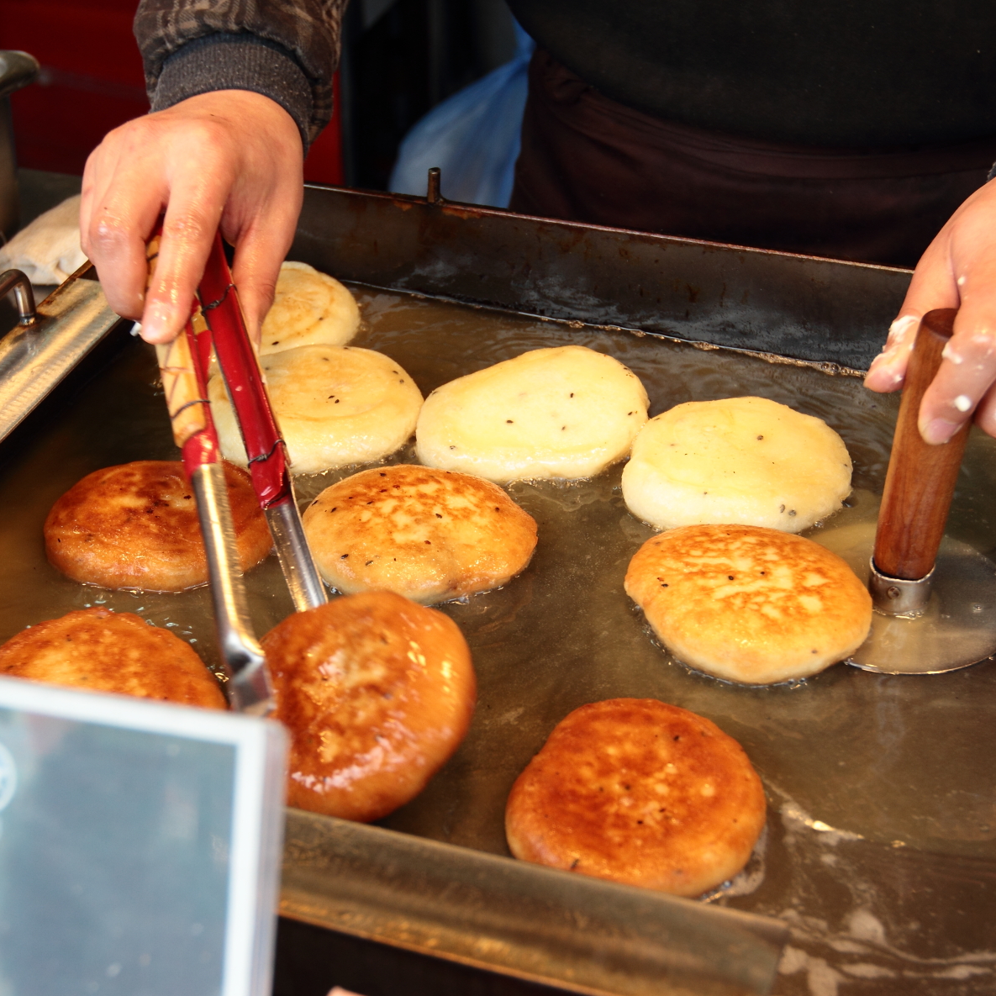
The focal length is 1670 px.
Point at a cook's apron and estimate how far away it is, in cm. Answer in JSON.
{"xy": [733, 178], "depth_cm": 92.3}
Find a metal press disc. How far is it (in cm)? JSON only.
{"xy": [945, 617], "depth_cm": 71.8}
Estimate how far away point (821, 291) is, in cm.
85.3
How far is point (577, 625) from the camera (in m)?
0.72
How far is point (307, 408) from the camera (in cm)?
82.7
